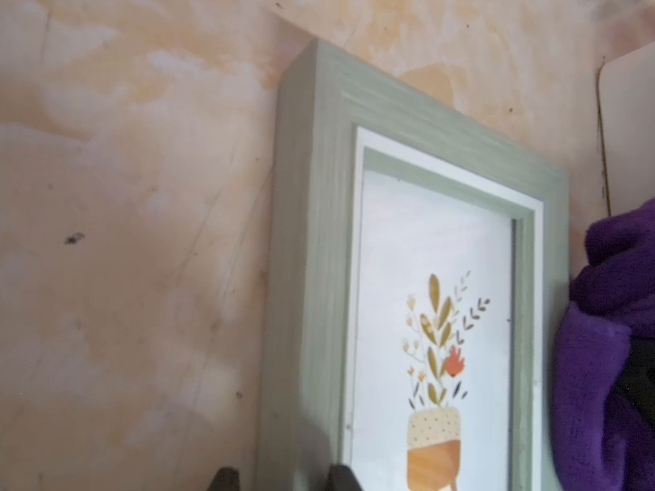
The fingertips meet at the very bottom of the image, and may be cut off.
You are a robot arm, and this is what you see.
**Question:** Looking at this frame, how far are the fingertips from the purple cloth at column 645, row 437?
[A] 8.1 cm
[B] 15.6 cm
**Answer:** B

